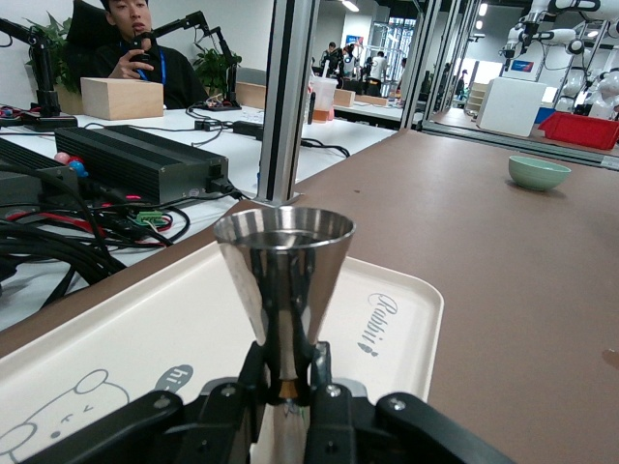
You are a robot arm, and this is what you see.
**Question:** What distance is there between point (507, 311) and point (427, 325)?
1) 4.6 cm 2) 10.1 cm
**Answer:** 2)

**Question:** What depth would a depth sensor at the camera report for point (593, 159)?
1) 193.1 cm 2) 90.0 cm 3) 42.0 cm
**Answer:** 1)

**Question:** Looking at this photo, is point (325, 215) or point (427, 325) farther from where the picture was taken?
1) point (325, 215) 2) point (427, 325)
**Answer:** 2)

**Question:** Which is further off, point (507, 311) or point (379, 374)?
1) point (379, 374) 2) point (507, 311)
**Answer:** 2)

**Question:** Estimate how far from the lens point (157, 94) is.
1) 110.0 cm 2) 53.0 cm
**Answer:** 1)

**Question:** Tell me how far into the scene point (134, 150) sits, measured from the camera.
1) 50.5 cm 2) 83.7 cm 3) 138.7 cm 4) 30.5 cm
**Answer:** 1)

